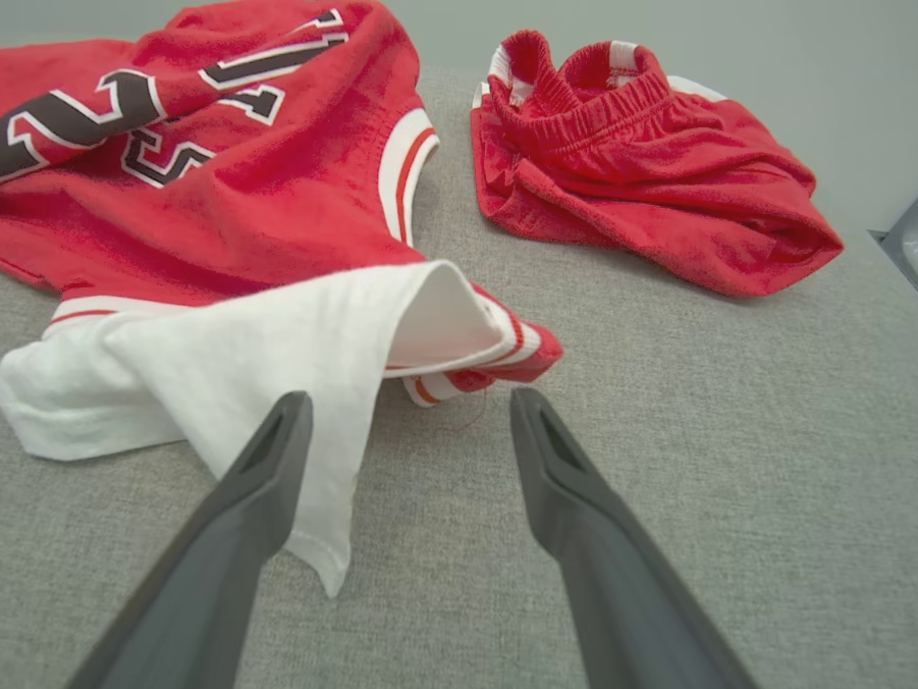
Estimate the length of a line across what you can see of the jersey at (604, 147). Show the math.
Actual size ≈ 17.8 cm
Endpoints: (473, 110), (815, 208)
Size in the image = √((815 − 473)² + (208 − 110)²) = 356 px
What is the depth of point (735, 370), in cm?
19.2
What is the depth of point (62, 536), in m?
0.144
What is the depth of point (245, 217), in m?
0.155
